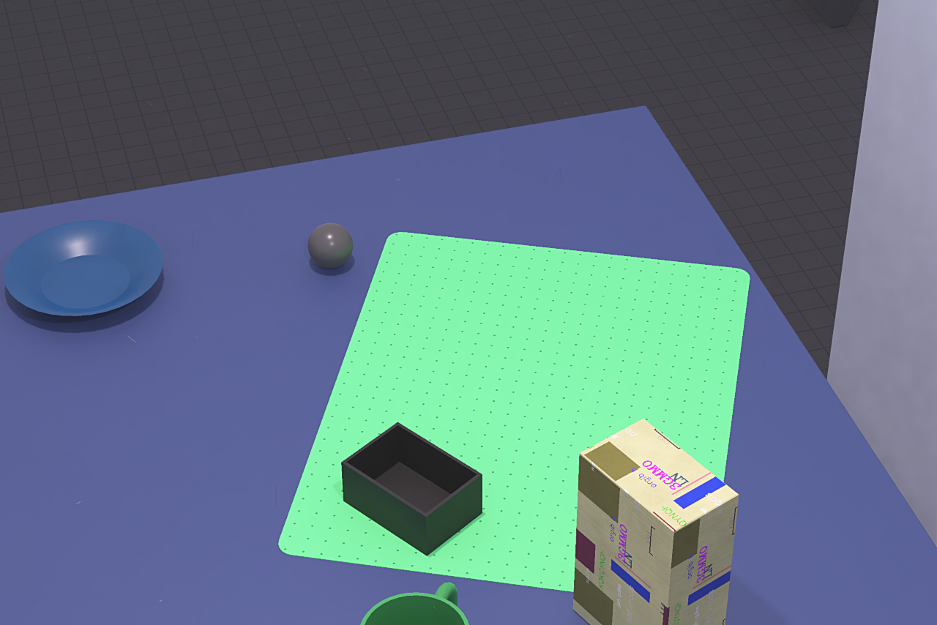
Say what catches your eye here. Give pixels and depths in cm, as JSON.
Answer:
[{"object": "box", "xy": [651, 533], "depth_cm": 149.6}, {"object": "ball", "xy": [330, 245], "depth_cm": 195.3}]

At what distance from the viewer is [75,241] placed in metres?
1.997

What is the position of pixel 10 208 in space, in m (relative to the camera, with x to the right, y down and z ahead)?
(-0.692, -0.157, 3.168)

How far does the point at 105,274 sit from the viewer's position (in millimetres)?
1969

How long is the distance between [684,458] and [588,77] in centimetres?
198.7

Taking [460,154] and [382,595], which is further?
[460,154]

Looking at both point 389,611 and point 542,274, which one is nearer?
point 389,611

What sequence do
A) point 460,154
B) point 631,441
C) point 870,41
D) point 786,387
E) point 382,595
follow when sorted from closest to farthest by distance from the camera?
point 631,441
point 382,595
point 786,387
point 460,154
point 870,41

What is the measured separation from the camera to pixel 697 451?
178.0 cm

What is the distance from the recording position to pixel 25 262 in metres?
1.967

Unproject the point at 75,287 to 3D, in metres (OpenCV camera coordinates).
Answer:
(-0.366, -0.023, 1.953)

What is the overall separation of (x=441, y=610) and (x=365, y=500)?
0.183 metres

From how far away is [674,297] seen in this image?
194.5 centimetres

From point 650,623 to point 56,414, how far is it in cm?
58.0

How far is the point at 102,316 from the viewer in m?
1.926

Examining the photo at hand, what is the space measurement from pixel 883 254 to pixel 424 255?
59.9cm

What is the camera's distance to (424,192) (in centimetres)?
207.9

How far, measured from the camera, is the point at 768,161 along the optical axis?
128.41 inches
